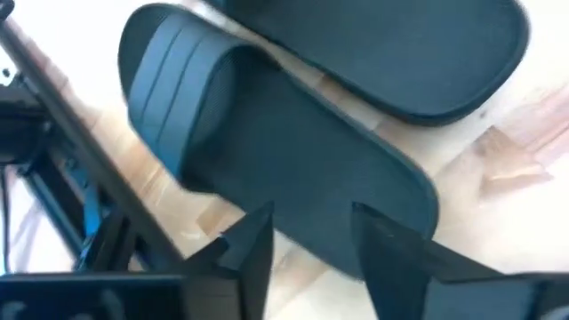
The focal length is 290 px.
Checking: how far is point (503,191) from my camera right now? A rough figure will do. 15 centimetres
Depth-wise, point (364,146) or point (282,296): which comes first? Point (364,146)
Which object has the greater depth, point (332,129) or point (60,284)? Point (332,129)
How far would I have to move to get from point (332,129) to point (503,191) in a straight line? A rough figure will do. 10 centimetres
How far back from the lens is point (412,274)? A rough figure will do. 6 centimetres
